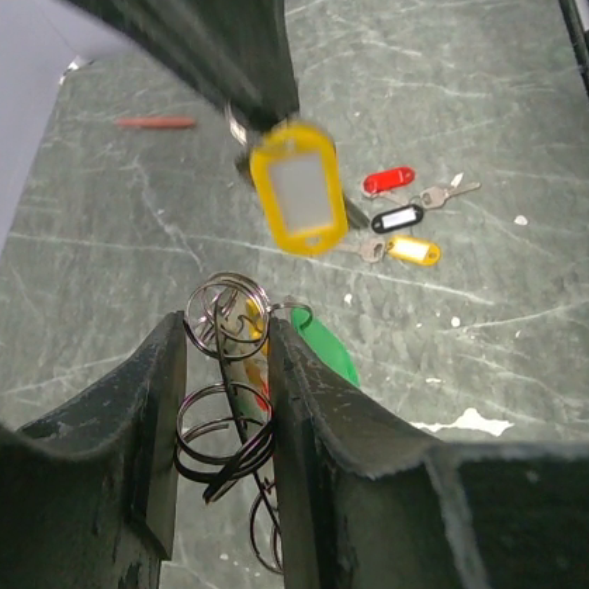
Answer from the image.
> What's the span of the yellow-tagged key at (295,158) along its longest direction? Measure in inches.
Roughly 1.4 inches.
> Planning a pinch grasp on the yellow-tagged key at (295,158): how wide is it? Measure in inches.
The yellow-tagged key at (295,158): about 0.8 inches.
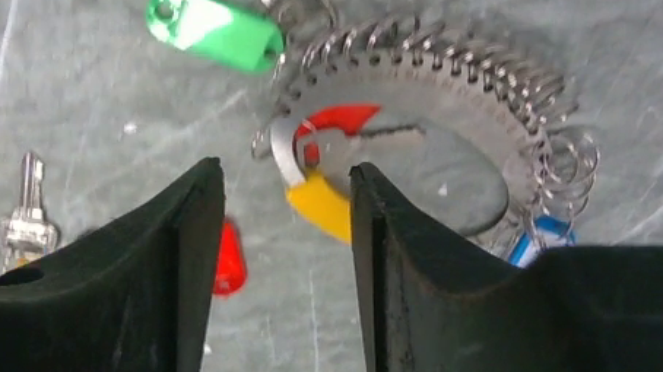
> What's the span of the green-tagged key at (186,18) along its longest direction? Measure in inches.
Roughly 1.9 inches.
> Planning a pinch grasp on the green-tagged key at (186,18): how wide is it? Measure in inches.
The green-tagged key at (186,18): about 0.8 inches.
